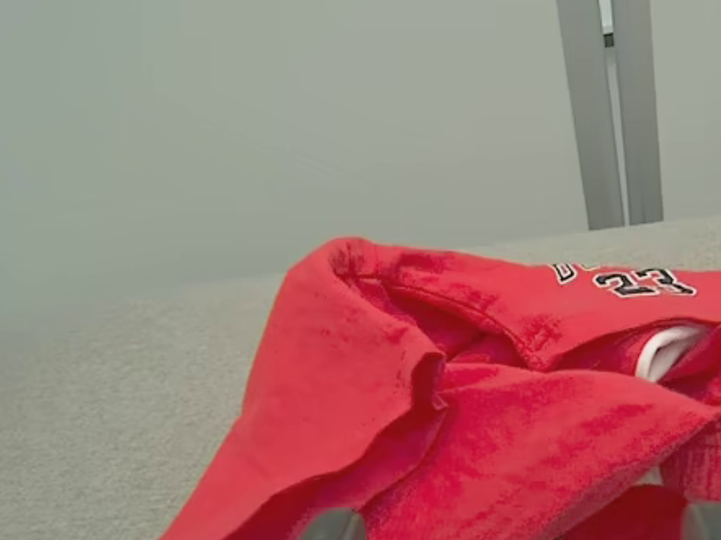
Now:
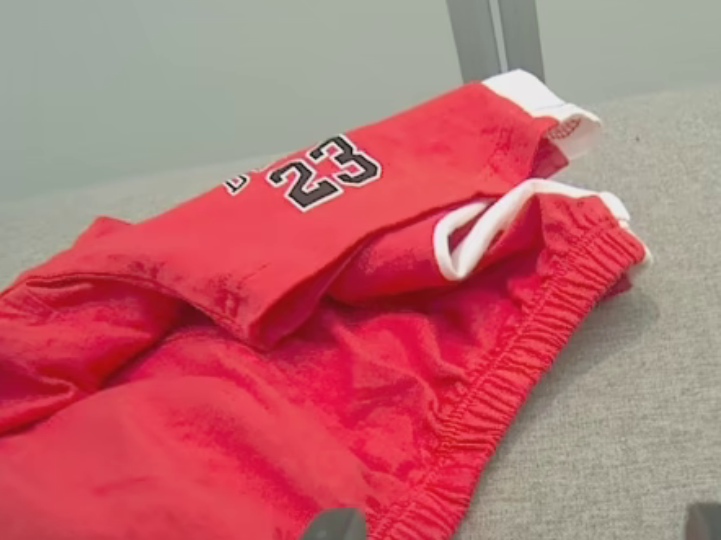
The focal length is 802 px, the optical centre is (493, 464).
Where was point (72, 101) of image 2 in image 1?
[217, 191]
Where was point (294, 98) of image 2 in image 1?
[420, 193]
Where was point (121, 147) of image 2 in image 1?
[257, 233]
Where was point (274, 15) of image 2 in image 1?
[408, 118]
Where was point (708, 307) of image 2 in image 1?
out of view
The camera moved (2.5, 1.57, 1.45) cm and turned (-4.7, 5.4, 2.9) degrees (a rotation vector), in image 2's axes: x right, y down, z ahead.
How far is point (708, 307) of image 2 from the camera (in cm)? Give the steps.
Match in image 1: out of view, so can't triangulate
Depth ≈ 27.4 cm
